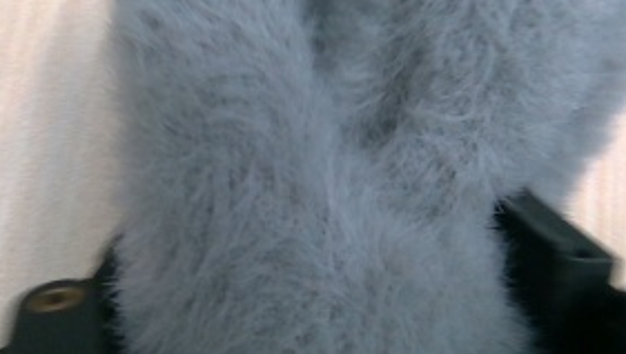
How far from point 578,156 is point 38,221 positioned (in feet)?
0.412

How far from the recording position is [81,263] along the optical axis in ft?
0.337

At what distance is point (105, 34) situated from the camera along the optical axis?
11.6 cm

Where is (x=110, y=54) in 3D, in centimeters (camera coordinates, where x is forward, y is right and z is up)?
(11.5, -4.9, 3.0)

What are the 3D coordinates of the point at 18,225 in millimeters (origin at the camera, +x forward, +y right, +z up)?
(101, -64, -11)

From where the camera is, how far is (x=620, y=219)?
0.138 meters

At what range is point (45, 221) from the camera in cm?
10.3

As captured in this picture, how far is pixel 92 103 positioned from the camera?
0.112m

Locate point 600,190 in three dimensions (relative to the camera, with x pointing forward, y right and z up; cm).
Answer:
(13.6, 7.8, -0.4)

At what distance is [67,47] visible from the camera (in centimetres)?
11.3

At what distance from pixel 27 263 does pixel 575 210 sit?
0.409 feet

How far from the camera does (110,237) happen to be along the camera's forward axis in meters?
0.105

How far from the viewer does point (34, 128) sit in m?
0.107

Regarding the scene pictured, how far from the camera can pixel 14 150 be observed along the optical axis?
0.105 metres

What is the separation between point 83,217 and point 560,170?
108 mm
